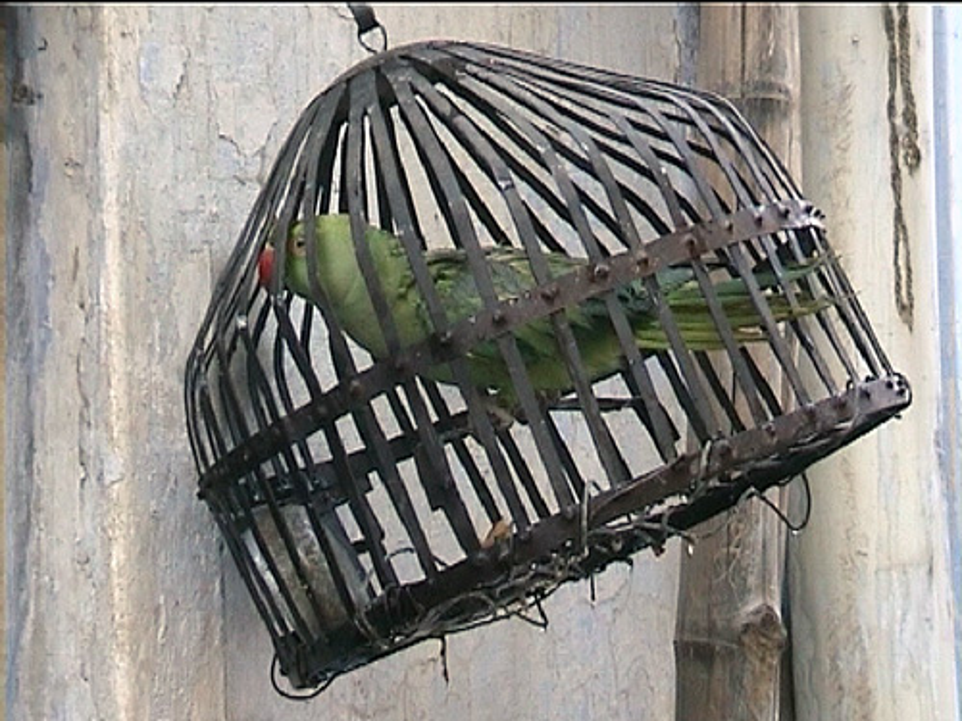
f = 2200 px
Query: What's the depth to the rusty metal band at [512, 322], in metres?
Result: 1.198 metres
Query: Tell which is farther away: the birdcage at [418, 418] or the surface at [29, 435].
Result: the surface at [29, 435]
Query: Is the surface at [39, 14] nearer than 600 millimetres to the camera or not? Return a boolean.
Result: false
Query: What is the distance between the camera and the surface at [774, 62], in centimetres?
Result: 173.1 centimetres
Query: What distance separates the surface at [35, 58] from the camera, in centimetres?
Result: 146.1 centimetres
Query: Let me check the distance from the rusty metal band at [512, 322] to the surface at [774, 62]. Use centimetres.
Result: 61.3 centimetres
